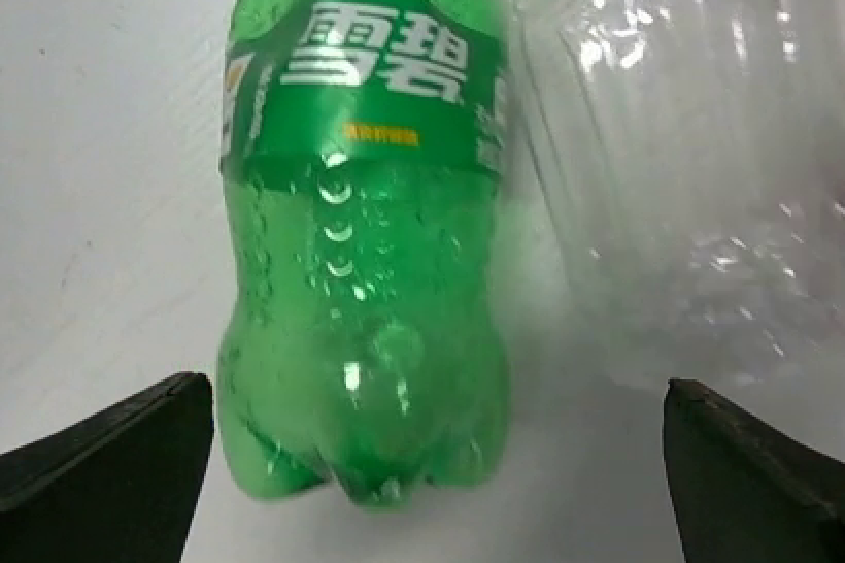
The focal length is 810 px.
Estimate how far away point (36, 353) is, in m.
0.23
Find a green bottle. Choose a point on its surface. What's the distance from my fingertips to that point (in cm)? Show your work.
Where the fingertips would meet: pixel (433, 394), depth ≈ 14.9 cm
Green bottle: pixel (359, 213), depth ≈ 14.7 cm
Ahead = object depth − fingertip depth = 14.7 − 14.9 = -0.2 cm
Right of the fingertips ≈ -1.3 cm
Down from the fingertips ≈ -3.3 cm
Distance = √(ahead² + right² + down²) = √((-0.2)² + (-1.3)² + (-3.3)²) = 3.6 cm
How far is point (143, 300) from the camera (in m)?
0.22
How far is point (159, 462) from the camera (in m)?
0.13
